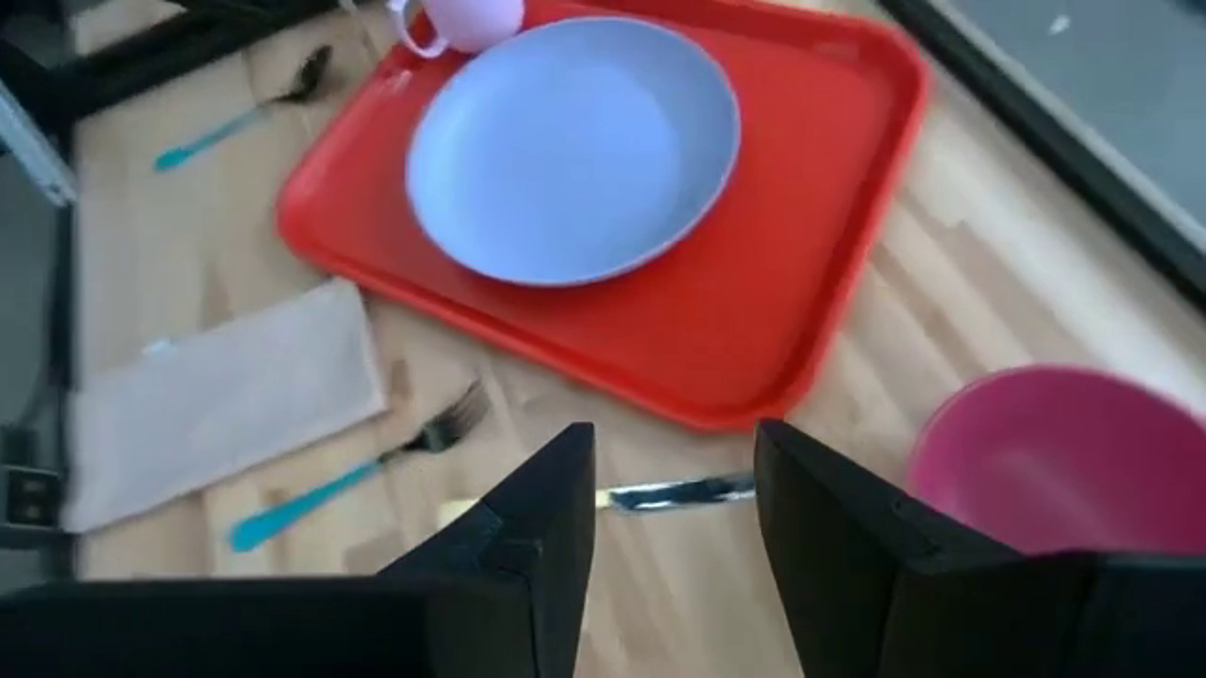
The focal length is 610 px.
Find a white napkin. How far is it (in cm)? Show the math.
Pixel: (266, 383)
Edge pixels: (74, 462), (370, 340)
Size in pixels = sqrt((370 - 74)^2 + (462 - 340)^2) = 320 px
Real size ≈ 23.4 cm
Depth = focal length * real size / size in pixels = 610 * 23.4 / 320 = 44.6 cm
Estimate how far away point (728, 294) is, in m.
0.42
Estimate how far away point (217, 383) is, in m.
0.45
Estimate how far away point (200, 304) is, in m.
0.50
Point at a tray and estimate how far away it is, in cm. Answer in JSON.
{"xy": [698, 336], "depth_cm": 40.9}
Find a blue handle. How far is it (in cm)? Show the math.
Pixel: (266, 524)
Edge pixels: (230, 544), (373, 472)
Size in pixels = sqrt((373 - 230)^2 + (544 - 472)^2) = 160 px
Real size ≈ 10.7 cm
Depth = focal length * real size / size in pixels = 610 * 10.7 / 160 = 40.8 cm
